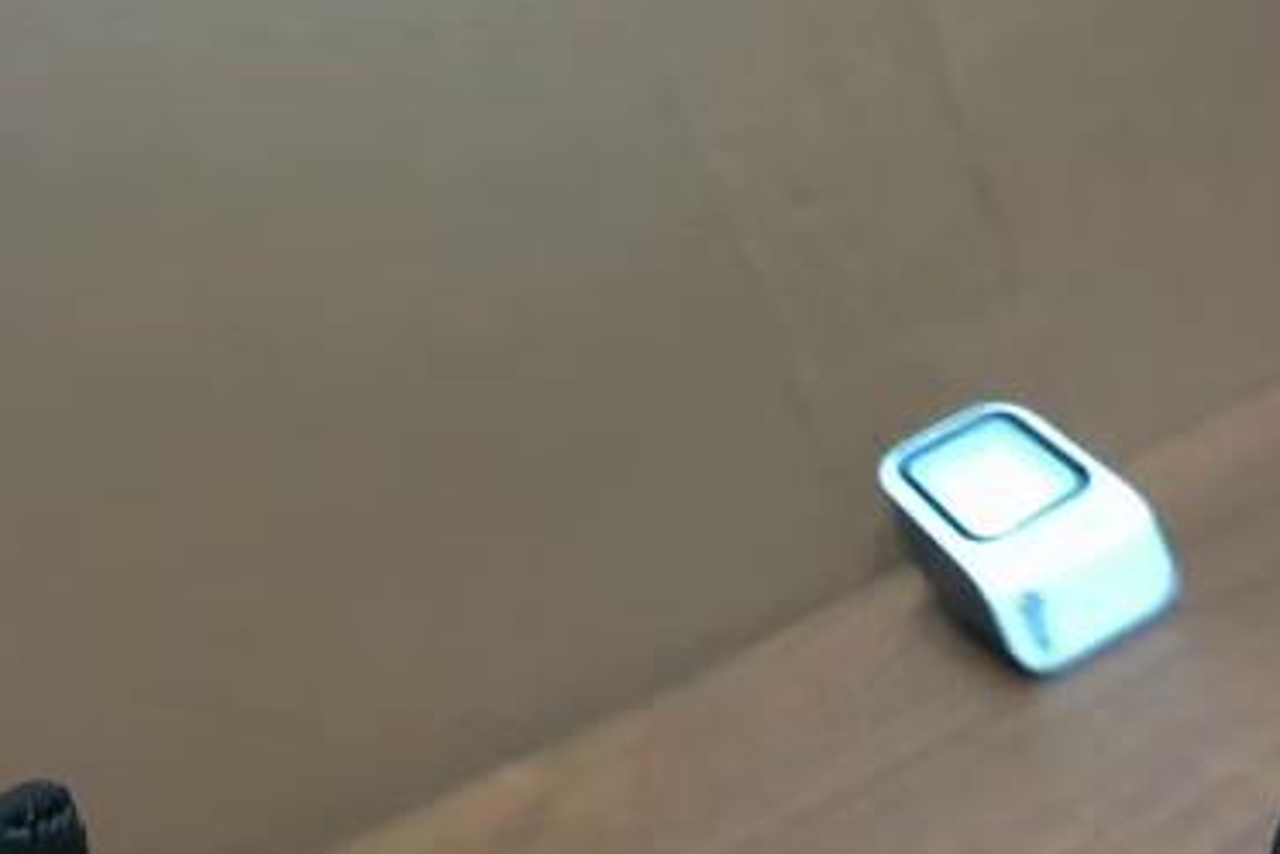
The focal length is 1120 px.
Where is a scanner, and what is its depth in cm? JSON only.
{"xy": [1030, 532], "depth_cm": 52.5}
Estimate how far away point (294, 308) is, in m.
0.603
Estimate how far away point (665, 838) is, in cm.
53.4
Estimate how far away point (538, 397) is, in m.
0.633
